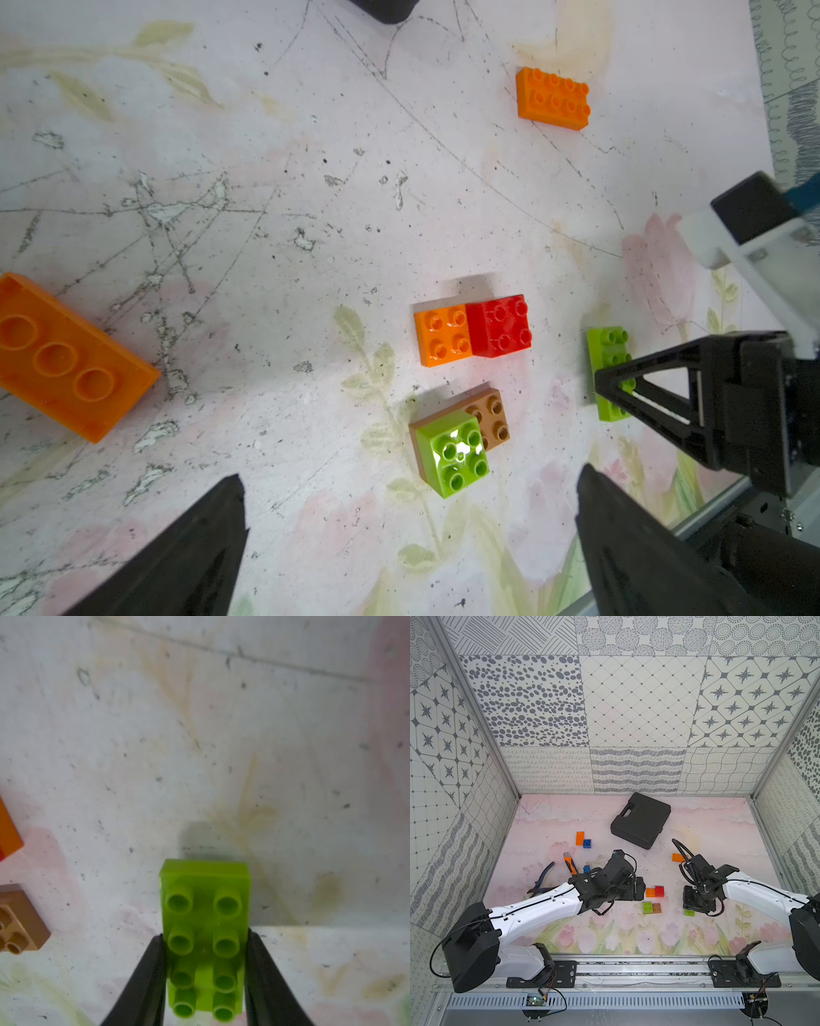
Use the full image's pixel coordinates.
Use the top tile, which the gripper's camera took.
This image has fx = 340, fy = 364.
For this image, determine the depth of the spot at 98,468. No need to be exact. About 15 cm.
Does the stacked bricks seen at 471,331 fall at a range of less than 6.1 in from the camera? no
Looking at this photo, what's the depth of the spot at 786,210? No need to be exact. Maybe 17 cm.
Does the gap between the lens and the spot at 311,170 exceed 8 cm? yes
